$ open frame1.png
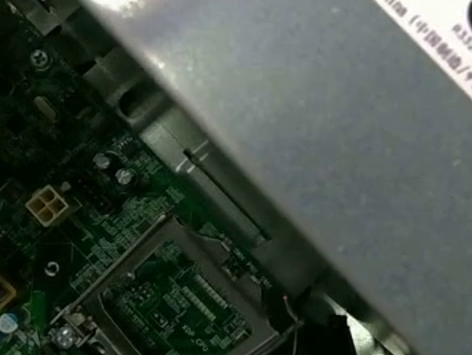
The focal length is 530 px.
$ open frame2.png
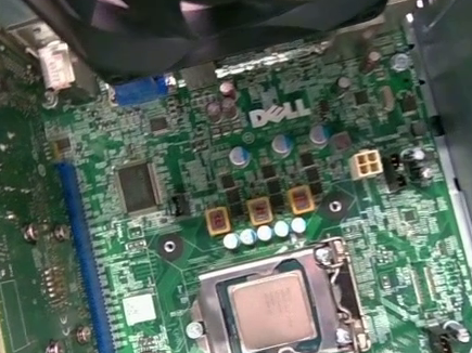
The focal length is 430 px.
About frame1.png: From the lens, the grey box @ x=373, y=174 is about 4.5 cm away.
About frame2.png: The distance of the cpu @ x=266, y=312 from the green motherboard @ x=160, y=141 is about 8.9 cm.
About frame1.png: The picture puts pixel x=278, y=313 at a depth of 18.4 cm.
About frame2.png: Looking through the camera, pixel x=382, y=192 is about 18.9 cm away.
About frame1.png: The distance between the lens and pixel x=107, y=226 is 18.5 cm.
